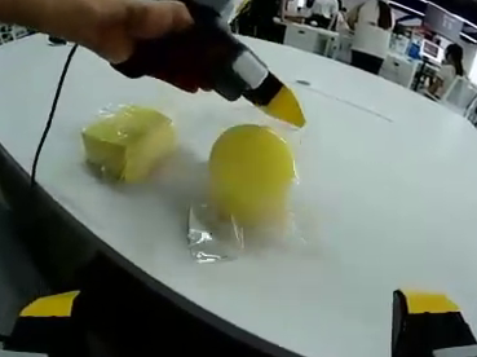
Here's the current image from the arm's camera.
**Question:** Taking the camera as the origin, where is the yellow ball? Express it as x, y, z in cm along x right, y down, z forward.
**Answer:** 0.9, -1.5, 22.7

